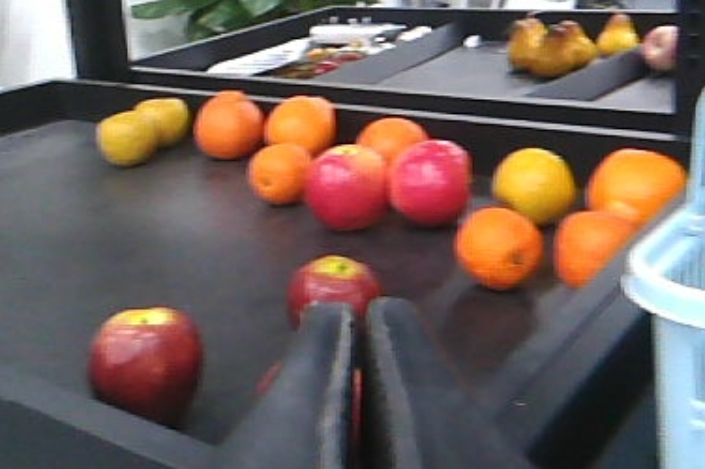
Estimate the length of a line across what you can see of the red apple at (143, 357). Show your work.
Actual size ≈ 7.6 cm
Edges: (95, 341), (200, 376)
Size in the image = √((200 - 95)² + (376 - 341)²) = 111 px
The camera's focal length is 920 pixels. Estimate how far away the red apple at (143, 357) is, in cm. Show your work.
Depth = focal length · actual size / size in the image = 920 · 7.6 / 111 = 63.0 cm
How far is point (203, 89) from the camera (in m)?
1.535
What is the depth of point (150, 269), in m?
0.938
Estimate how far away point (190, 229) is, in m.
1.040
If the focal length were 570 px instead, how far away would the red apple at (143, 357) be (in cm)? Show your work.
Depth = focal length · actual size / size in the image = 570 · 7.6 / 111 = 39.0 cm
